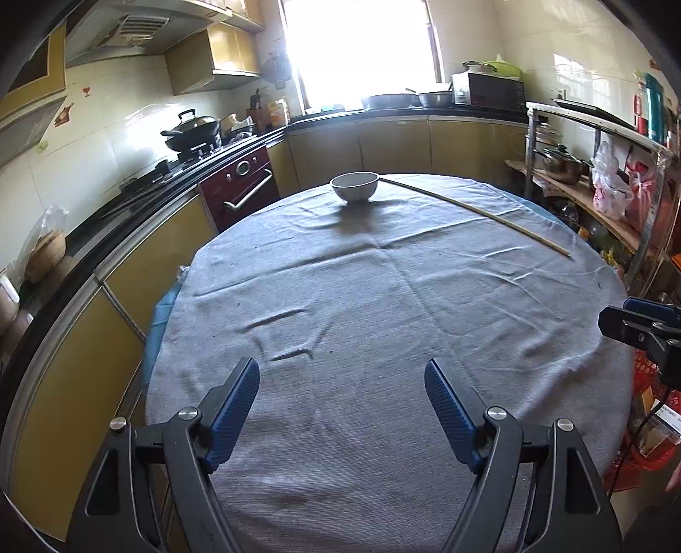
What distance separates the wok located at (194, 130) from the camera, in m? Write none for anything that's not in the picture. 0.875 m
Give me the range from the camera to the long thin wooden stick located at (477, 211). I need it in m. Write none for anything that's not in the picture. 0.494 m
From where this photo was taken, how far away is the point at (308, 280), in m? 0.406 m
Where in the image can you see a dark red oven? Write none for anything that's not in the picture. (243, 187)
the depth at the point at (413, 146), in m? 1.338 m
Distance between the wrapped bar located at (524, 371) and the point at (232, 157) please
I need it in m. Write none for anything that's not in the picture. none
